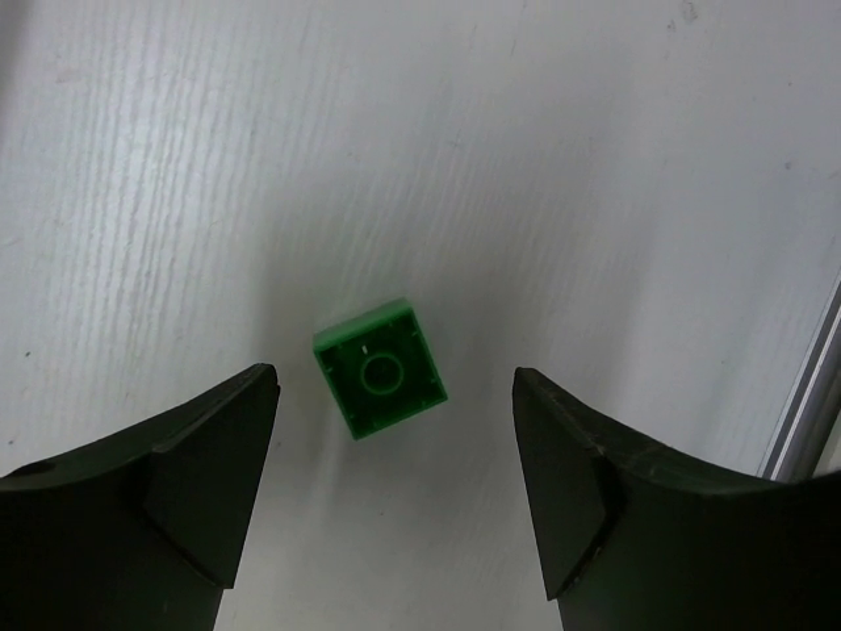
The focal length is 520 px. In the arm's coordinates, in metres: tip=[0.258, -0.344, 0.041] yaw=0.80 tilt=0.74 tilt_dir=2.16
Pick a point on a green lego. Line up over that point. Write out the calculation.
Green lego: at (375, 360)
Going straight down, the gripper lands at: (388, 372)
Gap right in the picture ≈ -0.004 m
Gap up in the picture ≈ 0.004 m
Picture right, in the arm's axes = (cos(yaw), sin(yaw)) = (cos(0.80), sin(0.80)) = (0.697, 0.717)
Picture up, in the arm's axes = (-sin(yaw), cos(yaw)) = (-0.717, 0.697)
Move = gap right × picture right + gap up × picture up = -0.004 × (0.697, 0.717) + 0.004 × (-0.717, 0.697) = (-0.006, 0.000) m
New position = tip + move = (0.258, -0.344) + (-0.006, 0.000) = (0.252, -0.344) m
Distance to move = √((-0.006)² + 0.000²) = 0.006 m
Lined up before moving (within 0.02 m)? 0.006 < 0.02, so yes
